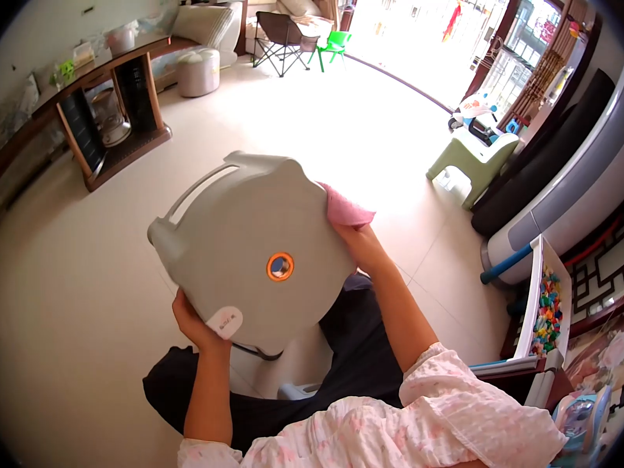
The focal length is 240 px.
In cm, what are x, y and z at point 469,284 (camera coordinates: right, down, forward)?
(84.7, 26.9, 106.9)

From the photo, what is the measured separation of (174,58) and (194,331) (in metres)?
2.068

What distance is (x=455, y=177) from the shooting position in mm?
1559

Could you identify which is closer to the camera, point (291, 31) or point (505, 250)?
point (505, 250)

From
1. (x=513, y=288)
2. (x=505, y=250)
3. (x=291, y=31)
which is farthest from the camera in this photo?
(x=291, y=31)

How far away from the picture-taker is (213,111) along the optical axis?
4.888 ft

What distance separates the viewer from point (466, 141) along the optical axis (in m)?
1.386

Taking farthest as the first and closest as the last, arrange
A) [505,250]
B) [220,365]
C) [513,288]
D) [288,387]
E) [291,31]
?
[291,31]
[513,288]
[505,250]
[288,387]
[220,365]

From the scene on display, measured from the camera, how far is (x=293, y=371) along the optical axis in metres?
0.747

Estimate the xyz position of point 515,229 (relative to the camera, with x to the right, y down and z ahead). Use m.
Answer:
(1.066, -0.027, 0.922)

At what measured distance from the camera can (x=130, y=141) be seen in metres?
1.041

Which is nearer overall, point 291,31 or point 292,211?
point 292,211

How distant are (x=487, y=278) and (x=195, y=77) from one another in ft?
7.490

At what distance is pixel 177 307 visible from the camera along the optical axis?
0.274m

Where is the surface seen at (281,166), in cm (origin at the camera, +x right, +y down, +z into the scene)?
(-3.7, -8.5, 29.2)

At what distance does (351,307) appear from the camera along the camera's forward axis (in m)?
0.663

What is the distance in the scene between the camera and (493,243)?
1.098 meters

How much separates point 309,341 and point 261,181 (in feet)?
2.316

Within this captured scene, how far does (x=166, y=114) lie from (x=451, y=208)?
2044 millimetres

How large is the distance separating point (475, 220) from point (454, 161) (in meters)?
0.388

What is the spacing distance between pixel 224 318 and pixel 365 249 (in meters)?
0.213

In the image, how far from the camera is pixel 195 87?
1377mm
